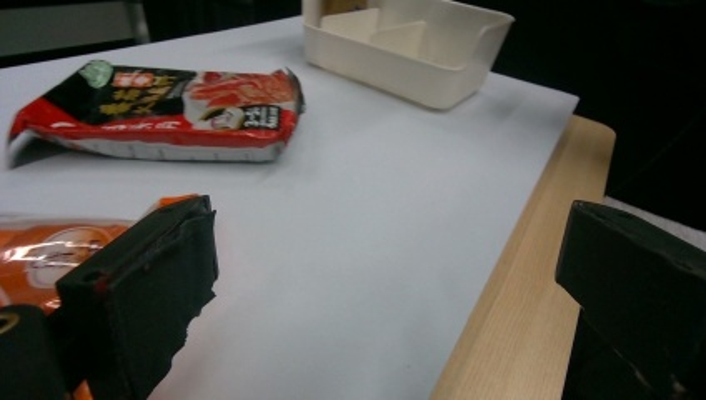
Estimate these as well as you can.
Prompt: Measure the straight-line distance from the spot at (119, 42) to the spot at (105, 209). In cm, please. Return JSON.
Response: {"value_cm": 173.5}

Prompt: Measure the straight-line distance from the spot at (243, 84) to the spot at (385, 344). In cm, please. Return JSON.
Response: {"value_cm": 23.8}

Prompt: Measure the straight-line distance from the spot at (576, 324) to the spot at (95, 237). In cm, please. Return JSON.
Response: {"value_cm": 27.7}

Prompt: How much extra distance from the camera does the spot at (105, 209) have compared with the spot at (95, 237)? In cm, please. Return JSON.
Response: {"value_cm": 4.9}

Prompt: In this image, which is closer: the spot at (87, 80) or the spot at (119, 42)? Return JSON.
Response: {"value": "spot at (87, 80)"}

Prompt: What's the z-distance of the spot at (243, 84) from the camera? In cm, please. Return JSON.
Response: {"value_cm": 30.6}

